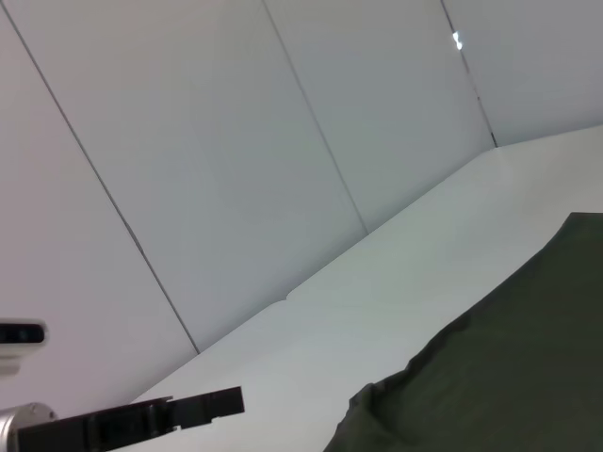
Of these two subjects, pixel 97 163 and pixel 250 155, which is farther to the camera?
pixel 250 155

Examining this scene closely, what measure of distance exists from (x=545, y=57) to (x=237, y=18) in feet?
1.81

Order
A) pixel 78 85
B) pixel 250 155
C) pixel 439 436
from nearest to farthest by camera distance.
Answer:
pixel 439 436
pixel 78 85
pixel 250 155

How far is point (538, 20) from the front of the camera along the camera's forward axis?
1009 millimetres

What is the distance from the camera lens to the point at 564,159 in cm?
93.4

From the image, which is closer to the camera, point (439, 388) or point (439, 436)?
point (439, 436)

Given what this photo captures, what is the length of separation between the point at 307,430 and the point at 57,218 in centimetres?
47.8

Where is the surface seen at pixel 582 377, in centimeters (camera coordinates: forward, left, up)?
(43.2, -20.7, -11.1)

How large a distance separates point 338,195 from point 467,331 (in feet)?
1.69

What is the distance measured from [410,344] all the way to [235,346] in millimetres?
325

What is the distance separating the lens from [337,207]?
3.427ft

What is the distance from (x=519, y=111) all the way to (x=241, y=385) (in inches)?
30.86

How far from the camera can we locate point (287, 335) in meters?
0.78

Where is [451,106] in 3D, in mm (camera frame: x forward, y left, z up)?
(1178, -298, 251)

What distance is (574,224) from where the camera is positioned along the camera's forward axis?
27.09 inches

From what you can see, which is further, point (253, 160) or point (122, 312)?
point (253, 160)

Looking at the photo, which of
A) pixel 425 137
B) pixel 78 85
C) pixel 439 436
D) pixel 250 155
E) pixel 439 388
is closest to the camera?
pixel 439 436

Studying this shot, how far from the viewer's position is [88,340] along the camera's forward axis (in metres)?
0.81

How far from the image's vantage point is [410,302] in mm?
695

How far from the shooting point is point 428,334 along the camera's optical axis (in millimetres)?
604

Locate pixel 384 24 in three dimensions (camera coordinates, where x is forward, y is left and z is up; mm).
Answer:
(1082, -147, 386)

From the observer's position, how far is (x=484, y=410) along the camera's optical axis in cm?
44.9

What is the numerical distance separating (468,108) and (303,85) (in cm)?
39.6
